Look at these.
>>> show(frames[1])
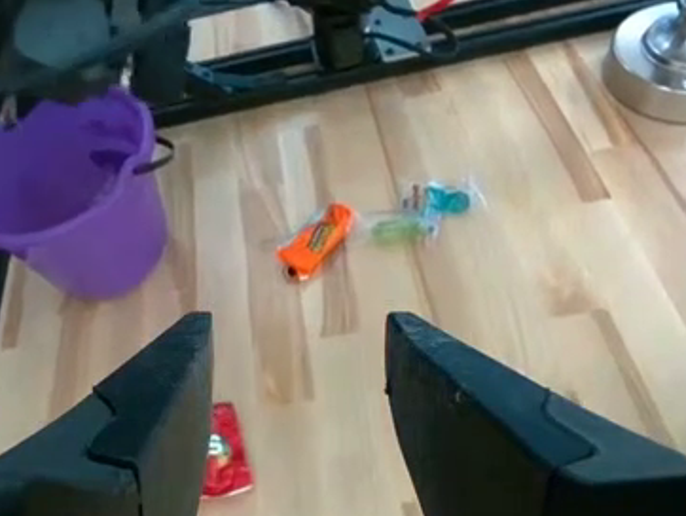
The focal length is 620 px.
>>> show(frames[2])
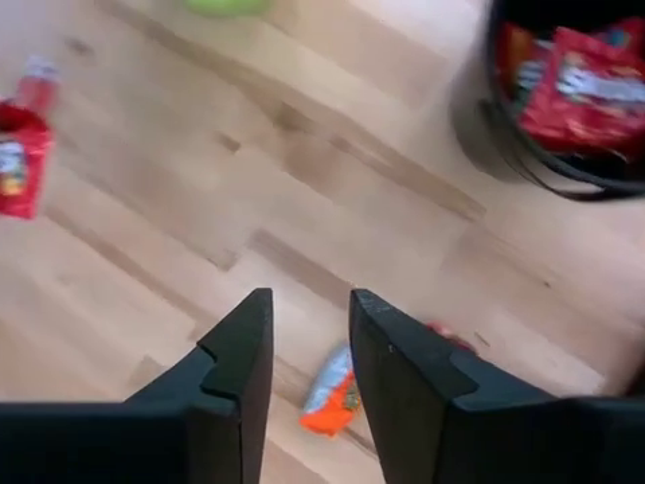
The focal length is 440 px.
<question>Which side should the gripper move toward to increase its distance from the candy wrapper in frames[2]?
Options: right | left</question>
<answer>left</answer>
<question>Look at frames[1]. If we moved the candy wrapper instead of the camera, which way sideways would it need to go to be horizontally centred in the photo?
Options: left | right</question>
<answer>right</answer>
